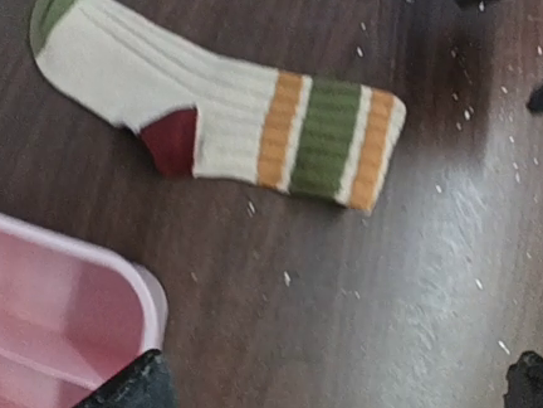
Q: Would the test x > width / 2 evaluate to true for the pink plastic divided tray seen at [37, 312]?
A: no
Q: Is the gripper's horizontal pixel coordinate smaller or larger than the sock seen at [215, 116]'s, when x is measured from the left edge of the camera image?
A: larger
Q: Is the right half of the image free of the part of the pink plastic divided tray seen at [37, 312]?
A: yes
